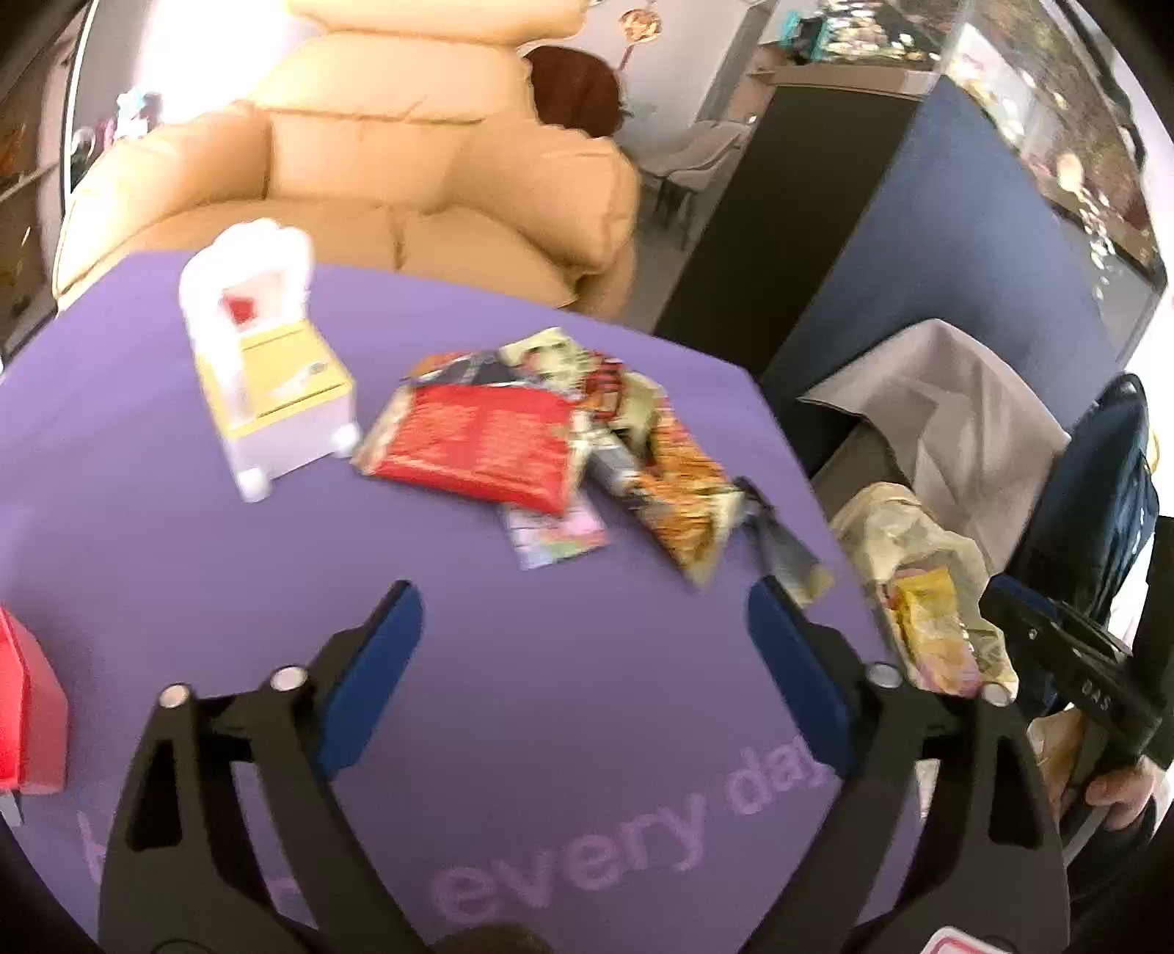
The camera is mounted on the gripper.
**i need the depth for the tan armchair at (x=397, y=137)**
The depth is 568 mm.

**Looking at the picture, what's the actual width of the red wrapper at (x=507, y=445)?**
The red wrapper at (x=507, y=445): about 44 mm.

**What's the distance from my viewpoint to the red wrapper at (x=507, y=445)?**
I'd estimate 166 mm.

